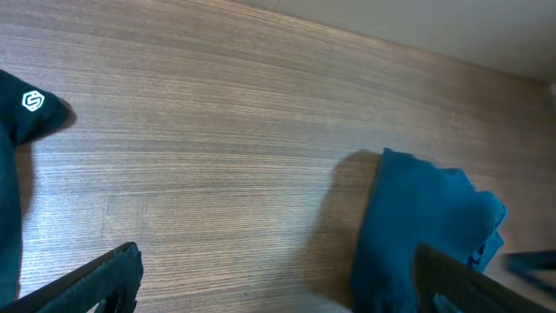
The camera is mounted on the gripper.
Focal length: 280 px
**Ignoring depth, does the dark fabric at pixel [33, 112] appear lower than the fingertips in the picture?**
No.

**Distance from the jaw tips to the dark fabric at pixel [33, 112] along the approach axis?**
Around 18.5 cm.

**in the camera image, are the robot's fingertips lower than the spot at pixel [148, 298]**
No.

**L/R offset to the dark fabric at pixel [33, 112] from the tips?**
23.3 cm to the left.

